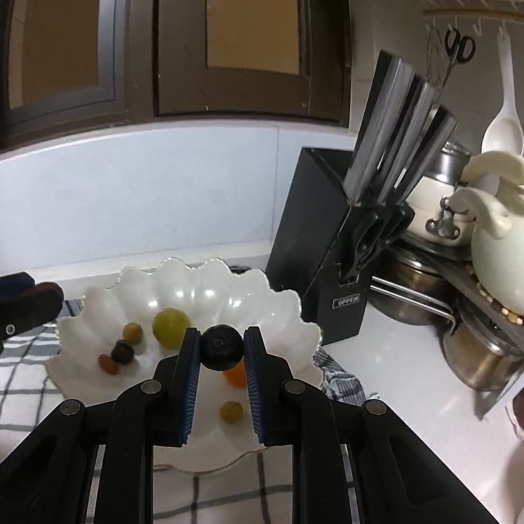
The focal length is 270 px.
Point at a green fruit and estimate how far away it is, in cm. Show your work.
Location: (170, 325)
Edges: (161, 344), (179, 309)
Size in pixels = sqrt((179 - 161)**2 + (344 - 309)**2) = 39 px
Physical size ~ 4.7 cm
Distance = focal length * physical size / size in pixels = 270 * 4.7 / 39 = 32.5 cm
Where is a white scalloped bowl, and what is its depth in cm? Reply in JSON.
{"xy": [214, 295], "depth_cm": 36.4}
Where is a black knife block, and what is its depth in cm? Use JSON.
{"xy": [309, 243], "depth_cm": 28.7}
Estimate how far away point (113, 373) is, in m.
0.274
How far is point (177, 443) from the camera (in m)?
0.065
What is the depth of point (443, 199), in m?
0.261
